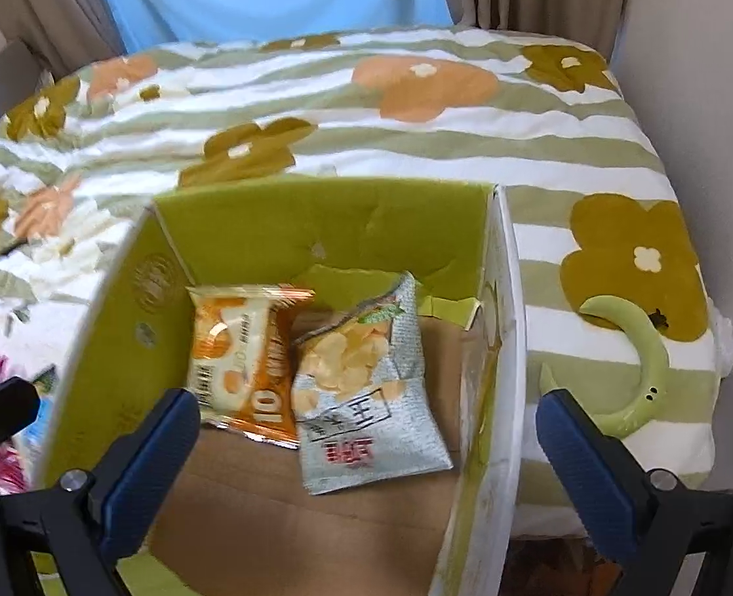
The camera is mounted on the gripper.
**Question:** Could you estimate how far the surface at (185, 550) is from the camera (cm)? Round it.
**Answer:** The depth is 25 centimetres.

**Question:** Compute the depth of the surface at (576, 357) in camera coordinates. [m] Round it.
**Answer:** That's 0.46 metres.

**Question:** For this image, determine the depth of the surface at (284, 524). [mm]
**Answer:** That's 255 millimetres.

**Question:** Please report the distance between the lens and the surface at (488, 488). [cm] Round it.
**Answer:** 16 centimetres.

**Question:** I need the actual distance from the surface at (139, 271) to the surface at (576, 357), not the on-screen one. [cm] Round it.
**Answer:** roughly 48 centimetres

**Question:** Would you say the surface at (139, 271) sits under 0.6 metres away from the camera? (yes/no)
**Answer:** Yes.

